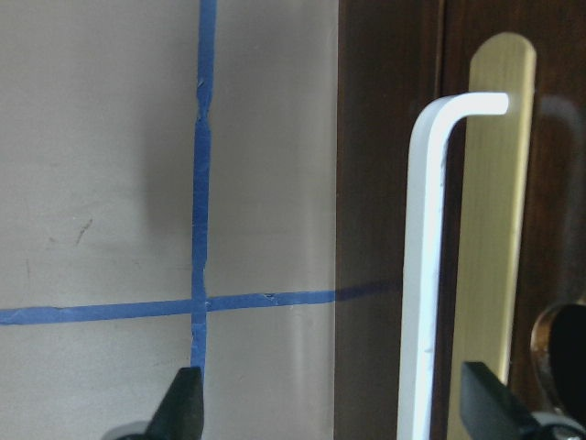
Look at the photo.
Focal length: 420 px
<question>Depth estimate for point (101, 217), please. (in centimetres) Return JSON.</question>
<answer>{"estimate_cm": 26.4}</answer>
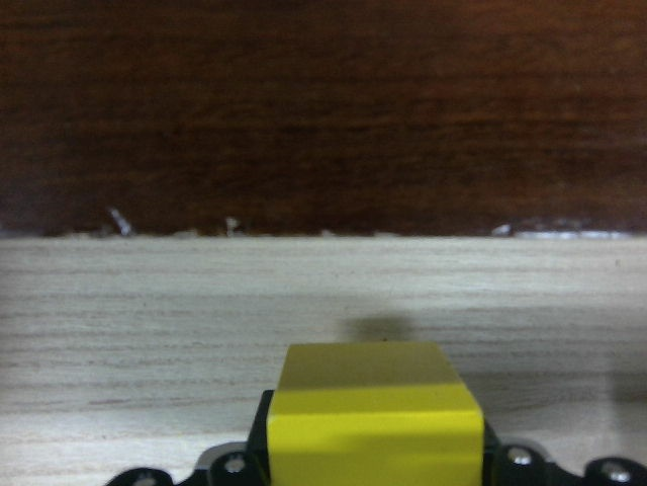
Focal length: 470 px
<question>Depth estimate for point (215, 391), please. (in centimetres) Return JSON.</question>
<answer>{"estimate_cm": 17.7}</answer>
